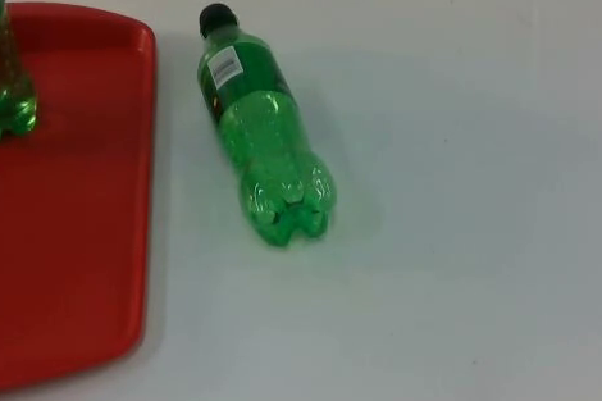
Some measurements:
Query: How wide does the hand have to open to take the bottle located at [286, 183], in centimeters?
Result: 5.7 cm
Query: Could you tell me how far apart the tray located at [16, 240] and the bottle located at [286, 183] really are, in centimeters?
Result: 18.9 cm
